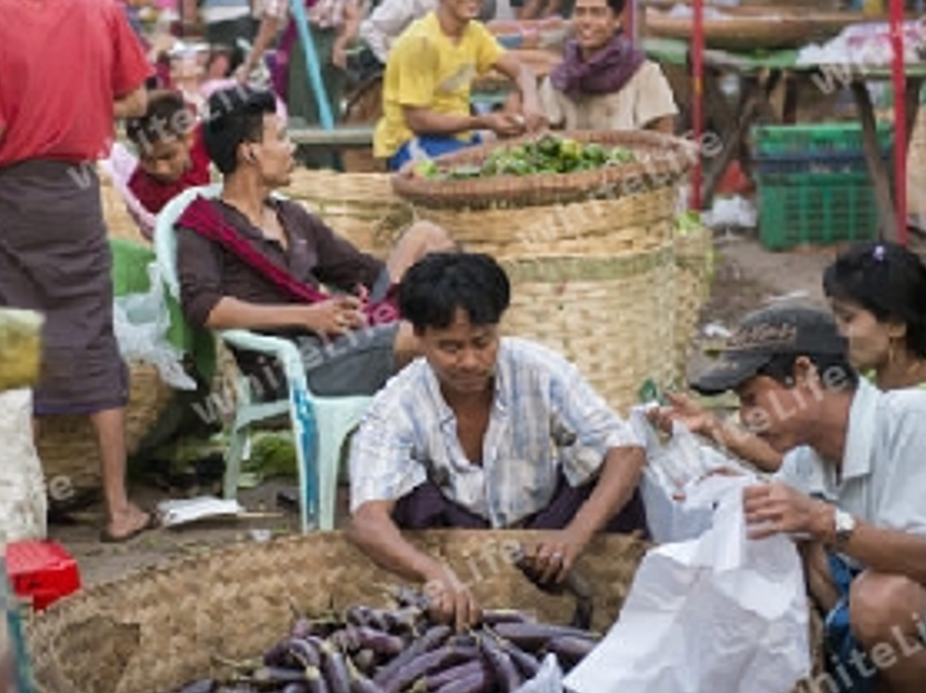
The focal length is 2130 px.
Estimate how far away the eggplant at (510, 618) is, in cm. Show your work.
Endpoints: (481, 623), (533, 616)
Physical size ≈ 12.5 cm
Size in pixels = √((533 − 481)² + (623 − 616)²) = 52 px
Distance = focal length × physical size ÷ size in pixels = 2130 × 12.5 ÷ 52 = 512.0 cm
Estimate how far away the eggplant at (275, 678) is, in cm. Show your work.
Endpoints: (252, 678), (306, 678)
Physical size ≈ 12.5 cm
Size in pixels = 306 − 252 = 54 px
Distance = focal length × physical size ÷ size in pixels = 2130 × 12.5 ÷ 54 = 493.1 cm
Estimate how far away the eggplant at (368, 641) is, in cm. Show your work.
Endpoints: (330, 637), (405, 643)
Physical size ≈ 17.4 cm
Size in pixels = √((405 − 330)² + (643 − 637)²) = 75 px
Distance = focal length × physical size ÷ size in pixels = 2130 × 17.4 ÷ 75 = 494.2 cm
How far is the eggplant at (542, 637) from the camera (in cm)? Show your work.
Endpoints: (494, 633), (583, 633)
Physical size ≈ 20.6 cm
Size in pixels = 583 − 494 = 89 px
Distance = focal length × physical size ÷ size in pixels = 2130 × 20.6 ÷ 89 = 493.0 cm
